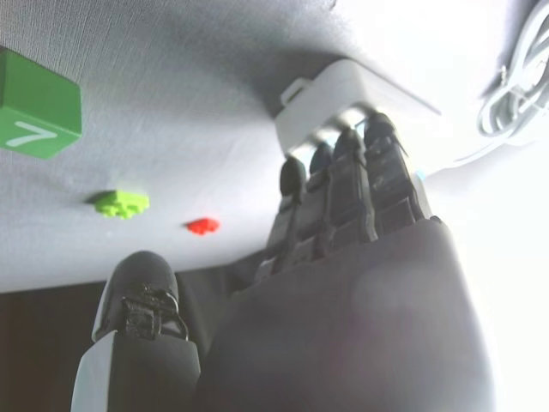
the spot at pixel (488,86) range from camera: 22.0 cm
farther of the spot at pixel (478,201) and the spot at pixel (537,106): the spot at pixel (478,201)
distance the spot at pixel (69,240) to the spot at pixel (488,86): 44.1 cm
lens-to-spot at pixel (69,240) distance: 31.4 cm
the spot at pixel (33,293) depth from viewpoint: 50.3 cm
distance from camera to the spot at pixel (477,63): 18.7 cm
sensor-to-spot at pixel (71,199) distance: 22.6 cm
